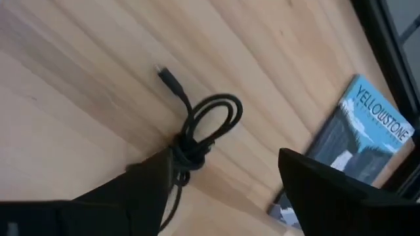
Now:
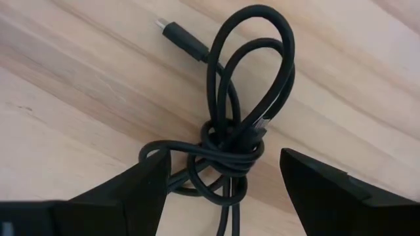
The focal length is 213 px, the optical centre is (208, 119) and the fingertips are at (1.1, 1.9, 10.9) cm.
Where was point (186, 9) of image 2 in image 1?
[171, 57]
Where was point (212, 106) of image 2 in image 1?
[184, 127]
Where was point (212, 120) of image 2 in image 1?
[181, 134]
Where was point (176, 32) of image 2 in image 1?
[167, 77]
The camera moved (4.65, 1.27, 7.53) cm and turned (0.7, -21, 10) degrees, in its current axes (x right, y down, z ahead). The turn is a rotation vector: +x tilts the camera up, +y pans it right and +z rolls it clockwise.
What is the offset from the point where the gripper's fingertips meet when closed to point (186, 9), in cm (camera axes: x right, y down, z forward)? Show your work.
Same point in image 1: (171, 57)
Lens distortion: small
With the camera's turn undone = (171, 57) rotated by (-0.7, 21, -10) degrees = (240, 61)
Disparity in x = 240 - 186 = 54 px
Pixels from centre = 240 - 208 = 32 px
Depth = (focal length × move right - pixels from centre × move ahead) / disparity = (213 × 4.65 - 32 × 7.53) / 54 = (990.45 - 240.96) / 54 = 749.49 / 54 = 13.9 cm
Right of the camera = (x - centre x) × depth / focal length = (186 - 208) × 13.9 / 213 = -1.4 cm
Down from the camera = (y - centre y) × depth / focal length = (9 - 119) × 13.9 / 213 = -7.2 cm
Offset = (right, down, depth) - fingertips = (-1.4, -7.2, 13.9) - (1.1, 1.9, 10.9) = (-2.5, -9.1, 3.0) cm
Between the fingers? no
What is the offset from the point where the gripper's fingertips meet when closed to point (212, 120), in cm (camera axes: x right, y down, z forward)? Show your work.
Same point in image 1: (181, 134)
Lens distortion: small
With the camera's turn undone = (181, 134) rotated by (-0.7, 21, -10) degrees = (263, 135)
Disparity in x = 263 - 212 = 51 px
Pixels from centre = 263 - 208 = 55 px
Depth = (focal length × move right - pixels from centre × move ahead) / disparity = (213 × 4.65 - 55 × 7.53) / 51 = (990.45 - 414.15) / 51 = 576.3 / 51 = 11.3 cm
Right of the camera = (x - centre x) × depth / focal length = (212 - 208) × 11.3 / 213 = 0.2 cm
Down from the camera = (y - centre y) × depth / focal length = (120 - 119) × 11.3 / 213 = 0.1 cm
Offset = (right, down, depth) - fingertips = (0.2, 0.1, 11.3) - (1.1, 1.9, 10.9) = (-0.9, -1.8, 0.4) cm
Between the fingers? maybe
